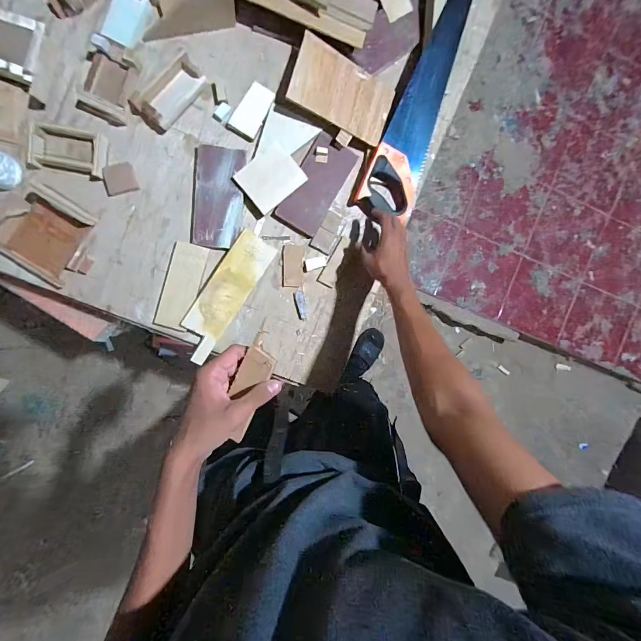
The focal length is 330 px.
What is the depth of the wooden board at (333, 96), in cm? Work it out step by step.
Edges: (294, 64), (387, 116)
Actual size: about 20.9 cm
Apparent size = sqrt((387 - 294)^2 + (116 - 64)^2) = 107 px
Distance = focal length * actual size / apparent size = 330 * 20.9 / 107 = 64.5 cm
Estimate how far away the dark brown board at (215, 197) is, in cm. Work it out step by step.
Edges: (221, 146), (216, 250)
Actual size: about 20.4 cm
Apparent size = sqrt((221 - 216)^2 + (250 - 146)^2) = 104 px
Distance = focal length * actual size / apparent size = 330 * 20.4 / 104 = 64.7 cm
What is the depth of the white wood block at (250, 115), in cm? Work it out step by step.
Edges: (267, 88), (238, 135)
Actual size: about 10.8 cm
Apparent size = sqrt((267 - 238)^2 + (135 - 88)^2) = 55 px
Distance = focal length * actual size / apparent size = 330 * 10.8 / 55 = 64.8 cm
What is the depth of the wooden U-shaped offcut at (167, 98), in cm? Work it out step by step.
Edges: (142, 120), (195, 66)
Actual size: about 14.1 cm
Apparent size = sqrt((195 - 142)^2 + (120 - 66)^2) = 76 px
Distance = focal length * actual size / apparent size = 330 * 14.1 / 76 = 61.2 cm
